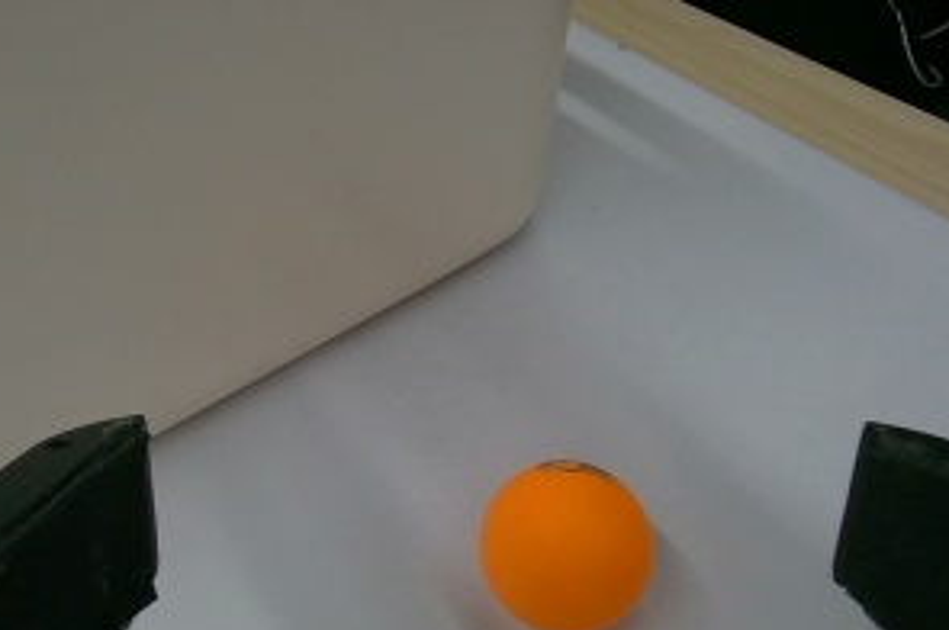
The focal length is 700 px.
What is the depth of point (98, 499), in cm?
6.7
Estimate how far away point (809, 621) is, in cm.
17.1
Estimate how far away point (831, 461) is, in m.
0.199
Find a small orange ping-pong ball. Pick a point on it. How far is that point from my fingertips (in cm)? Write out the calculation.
Where the fingertips would meet: at (478, 426), depth ≈ 11.2 cm
Small orange ping-pong ball: at (567, 538), depth ≈ 15.1 cm
Ahead = object depth - fingertip depth = 15.1 - 11.2 = 3.9 cm
Right of the fingertips ≈ 2.2 cm
Down from the fingertips ≈ 2.7 cm
Straight-line distance = sqrt(ahead^2 + right^2 + down^2) = sqrt(3.9^2 + 2.2^2 + 2.7^2) = 5.2 cm
